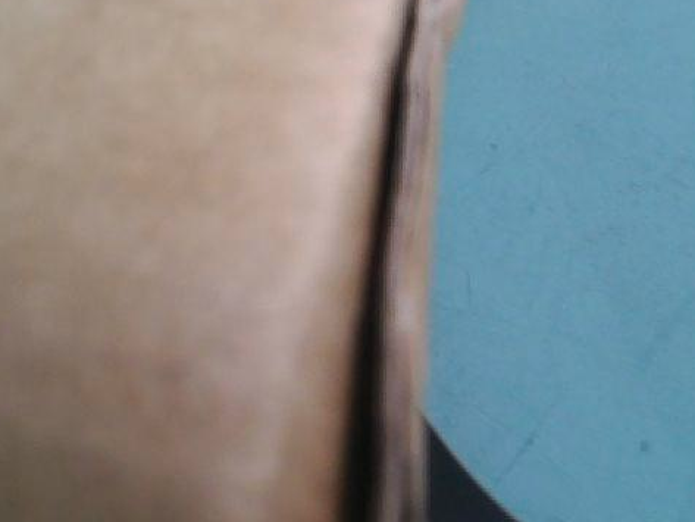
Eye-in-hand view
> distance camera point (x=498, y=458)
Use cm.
Looks like 23.9 centimeters.
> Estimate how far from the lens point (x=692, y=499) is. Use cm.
Maybe 23.8 centimeters.
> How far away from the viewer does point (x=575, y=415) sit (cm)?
Depth: 24.4 centimeters.
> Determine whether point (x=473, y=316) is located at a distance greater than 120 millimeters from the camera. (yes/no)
yes
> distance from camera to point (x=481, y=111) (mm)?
272 millimeters from the camera.
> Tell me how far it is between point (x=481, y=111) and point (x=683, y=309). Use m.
0.100 meters
